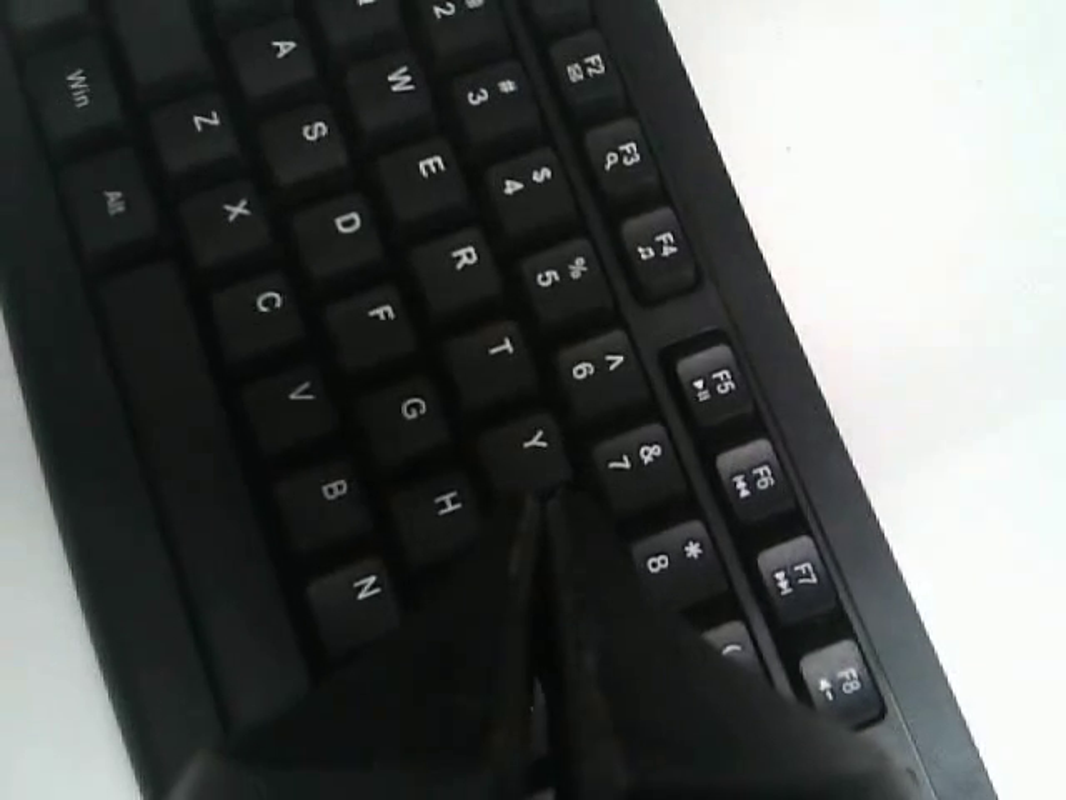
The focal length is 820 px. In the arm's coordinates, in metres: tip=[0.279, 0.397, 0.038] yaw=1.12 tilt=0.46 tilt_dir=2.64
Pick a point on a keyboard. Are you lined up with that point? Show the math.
Keyboard: at (363, 270)
Going straight down, the gripper lands at: (531, 564)
Offset right in the picture ~ -0.033 m
Offset up in the picture ~ 0.055 m
Picture right, in the arm's axes = (cos(yaw), sin(yaw)) = (cos(1.12), sin(1.12)) = (0.436, 0.900)
Picture up, in the arm's axes = (-sin(yaw), cos(yaw)) = (-0.900, 0.436)
Move = offset right * picture right + offset up * picture up = -0.033 * (0.436, 0.900) + 0.055 * (-0.900, 0.436) = (-0.064, -0.006) m
New position = tip + move = (0.279, 0.397) + (-0.064, -0.006) = (0.215, 0.391) m
Length of the move = sqrt((-0.064)**2 + (-0.006)**2) = 0.064 m
Lined up (within 0.02 m)? 0.064 >= 0.02, so no
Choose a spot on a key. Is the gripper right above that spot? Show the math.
Key: at (112, 209)
Going straight down, the gripper lands at: (531, 564)
Offset right in the picture ~ -0.082 m
Offset up in the picture ~ 0.067 m
Picture right, in the arm's axes = (cos(yaw), sin(yaw)) = (cos(1.12), sin(1.12)) = (0.436, 0.900)
Picture up, in the arm's axes = (-sin(yaw), cos(yaw)) = (-0.900, 0.436)
Move = offset right * picture right + offset up * picture up = -0.082 * (0.436, 0.900) + 0.067 * (-0.900, 0.436) = (-0.096, -0.045) m
New position = tip + move = (0.279, 0.397) + (-0.096, -0.045) = (0.183, 0.352) m
Length of the move = sqrt((-0.096)**2 + (-0.045)**2) = 0.106 m
Lined up (within 0.02 m)? 0.106 >= 0.02, so no
